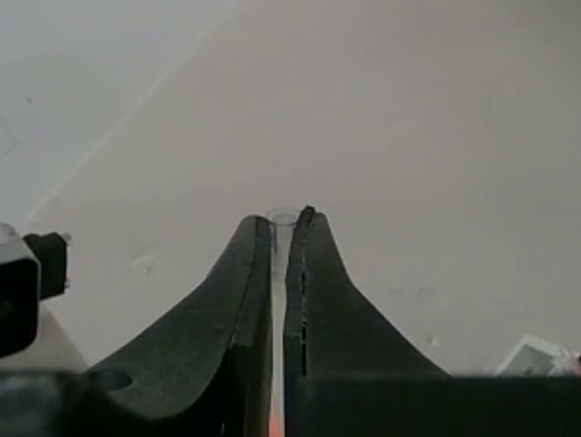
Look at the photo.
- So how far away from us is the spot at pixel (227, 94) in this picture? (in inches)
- 30.8 inches.
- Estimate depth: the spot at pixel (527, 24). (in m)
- Its depth is about 0.798 metres.
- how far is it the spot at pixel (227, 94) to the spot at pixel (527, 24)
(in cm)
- About 32.8 centimetres.
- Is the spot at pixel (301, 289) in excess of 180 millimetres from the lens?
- no
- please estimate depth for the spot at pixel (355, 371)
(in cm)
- The depth is 7.6 centimetres.
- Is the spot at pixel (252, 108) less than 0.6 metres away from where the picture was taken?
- no
